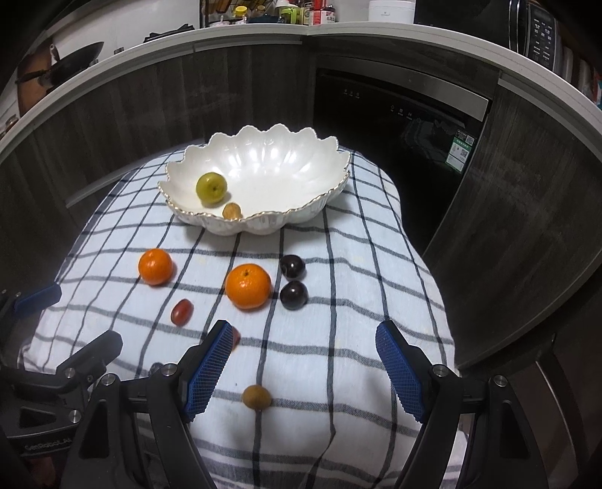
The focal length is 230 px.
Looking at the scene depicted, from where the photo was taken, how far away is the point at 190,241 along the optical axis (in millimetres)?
288

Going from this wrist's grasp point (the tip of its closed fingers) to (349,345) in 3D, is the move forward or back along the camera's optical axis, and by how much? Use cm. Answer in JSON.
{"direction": "forward", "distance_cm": 7.2}

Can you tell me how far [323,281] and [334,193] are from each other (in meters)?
0.108

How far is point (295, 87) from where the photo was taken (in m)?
0.660

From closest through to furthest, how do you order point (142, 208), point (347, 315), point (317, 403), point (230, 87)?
point (317, 403) < point (347, 315) < point (142, 208) < point (230, 87)

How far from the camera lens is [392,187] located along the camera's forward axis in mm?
393

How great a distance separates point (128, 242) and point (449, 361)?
17.29 inches

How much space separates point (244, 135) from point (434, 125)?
394 millimetres

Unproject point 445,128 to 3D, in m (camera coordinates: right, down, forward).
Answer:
(0.290, -0.269, 0.353)

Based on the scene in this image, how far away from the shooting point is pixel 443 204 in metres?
0.448

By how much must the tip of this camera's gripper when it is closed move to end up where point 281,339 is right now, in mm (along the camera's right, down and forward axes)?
(-22, 38, 79)

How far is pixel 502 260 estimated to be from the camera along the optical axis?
339mm

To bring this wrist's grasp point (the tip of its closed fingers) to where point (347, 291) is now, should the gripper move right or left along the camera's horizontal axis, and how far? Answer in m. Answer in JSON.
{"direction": "right", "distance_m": 0.044}

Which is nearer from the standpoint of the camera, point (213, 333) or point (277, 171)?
point (213, 333)

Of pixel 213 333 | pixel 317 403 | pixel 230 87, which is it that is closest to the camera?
pixel 213 333

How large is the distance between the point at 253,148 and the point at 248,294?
0.313 metres

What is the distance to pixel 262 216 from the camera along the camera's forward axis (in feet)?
0.732

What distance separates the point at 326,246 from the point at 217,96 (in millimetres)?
650

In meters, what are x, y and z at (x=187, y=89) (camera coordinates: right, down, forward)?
(-0.353, -0.517, 0.496)

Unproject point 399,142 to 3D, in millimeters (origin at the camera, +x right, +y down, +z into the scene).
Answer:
(236, -290, 487)

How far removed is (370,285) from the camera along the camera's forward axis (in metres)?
0.245

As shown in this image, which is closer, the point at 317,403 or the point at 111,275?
the point at 317,403

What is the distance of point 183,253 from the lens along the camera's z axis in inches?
10.79

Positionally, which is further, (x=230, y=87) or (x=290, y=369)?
(x=230, y=87)

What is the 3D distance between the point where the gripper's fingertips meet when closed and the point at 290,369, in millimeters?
86

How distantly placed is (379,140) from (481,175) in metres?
0.299

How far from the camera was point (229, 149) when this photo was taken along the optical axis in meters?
0.388
